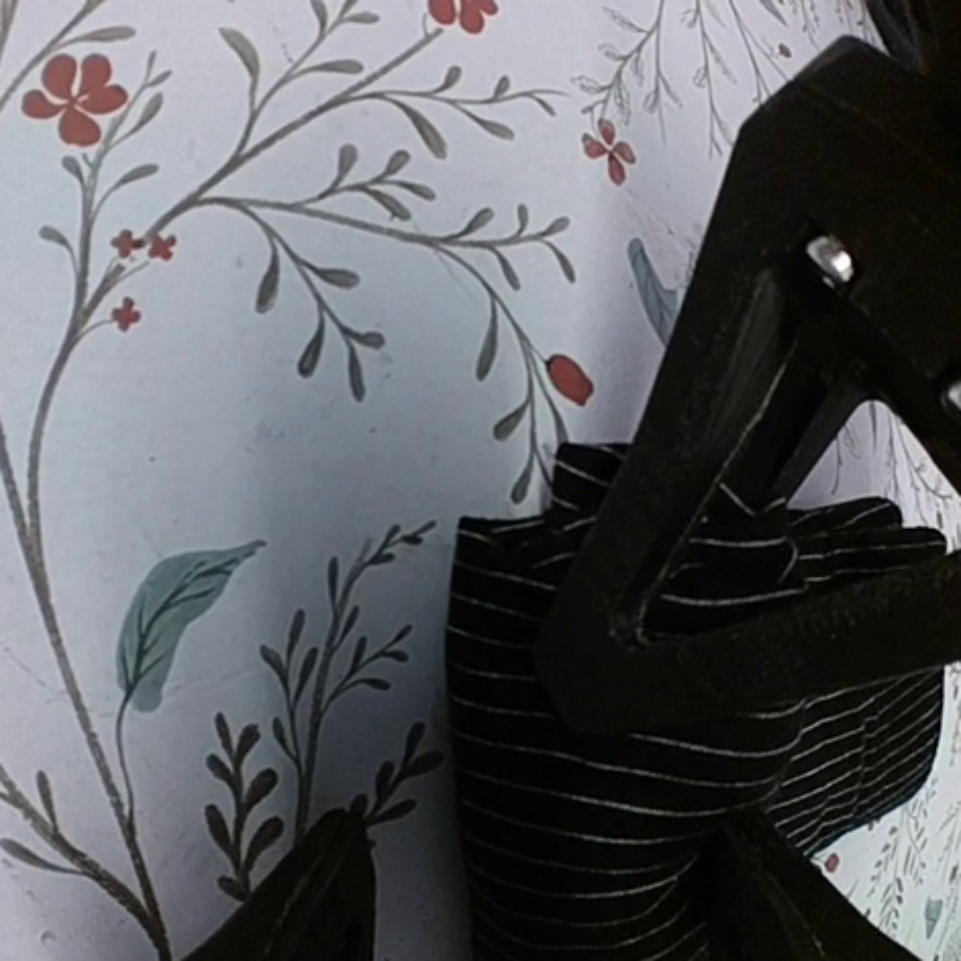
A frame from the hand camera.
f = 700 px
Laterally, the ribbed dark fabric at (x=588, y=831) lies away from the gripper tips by 0.6cm to the right.
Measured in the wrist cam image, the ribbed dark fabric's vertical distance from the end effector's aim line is 0.9cm up.
